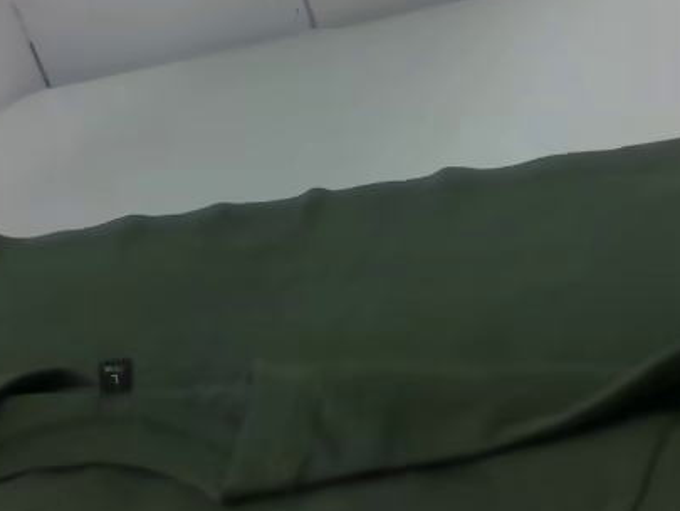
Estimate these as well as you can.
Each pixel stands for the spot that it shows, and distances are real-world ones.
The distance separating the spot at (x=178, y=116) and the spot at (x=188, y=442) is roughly 555 mm.
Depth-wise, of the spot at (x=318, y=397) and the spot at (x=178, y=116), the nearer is the spot at (x=318, y=397).
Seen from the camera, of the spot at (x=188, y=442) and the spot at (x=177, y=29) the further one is the spot at (x=177, y=29).
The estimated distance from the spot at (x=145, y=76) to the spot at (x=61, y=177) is 299 mm.
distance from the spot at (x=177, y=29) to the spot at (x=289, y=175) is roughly 508 mm
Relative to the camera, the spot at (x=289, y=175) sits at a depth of 675 mm.
